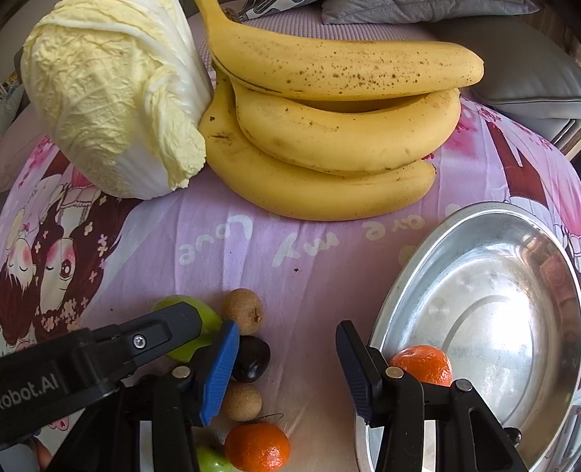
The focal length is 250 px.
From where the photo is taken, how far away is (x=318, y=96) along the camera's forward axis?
0.376 feet

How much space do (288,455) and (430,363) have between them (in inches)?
3.72

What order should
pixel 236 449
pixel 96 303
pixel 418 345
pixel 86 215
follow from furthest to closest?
pixel 86 215 → pixel 96 303 → pixel 418 345 → pixel 236 449

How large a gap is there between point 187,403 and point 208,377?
0.51 inches

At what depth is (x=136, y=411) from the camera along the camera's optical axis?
5.4 cm

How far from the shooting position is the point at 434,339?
12.9cm

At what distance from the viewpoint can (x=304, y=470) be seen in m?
0.101

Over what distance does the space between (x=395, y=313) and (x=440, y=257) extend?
2.00 inches

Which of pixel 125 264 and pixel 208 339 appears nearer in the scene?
pixel 208 339

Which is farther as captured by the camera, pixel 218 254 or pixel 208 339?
pixel 218 254

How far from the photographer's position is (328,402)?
120mm

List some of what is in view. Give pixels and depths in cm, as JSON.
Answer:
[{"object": "metal basin", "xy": [432, 267], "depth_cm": 13.0}, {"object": "bed cloth", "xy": [241, 255], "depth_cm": 15.8}, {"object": "napa cabbage", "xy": [114, 88], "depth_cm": 7.0}]

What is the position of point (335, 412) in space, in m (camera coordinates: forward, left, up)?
(0.117, -0.028, -0.105)

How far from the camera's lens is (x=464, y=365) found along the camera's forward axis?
0.119 metres

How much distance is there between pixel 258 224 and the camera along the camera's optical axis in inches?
6.55

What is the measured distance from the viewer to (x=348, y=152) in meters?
0.123

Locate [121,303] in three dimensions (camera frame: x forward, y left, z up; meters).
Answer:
(0.150, 0.131, -0.048)

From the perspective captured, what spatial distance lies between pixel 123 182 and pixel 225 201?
75 mm
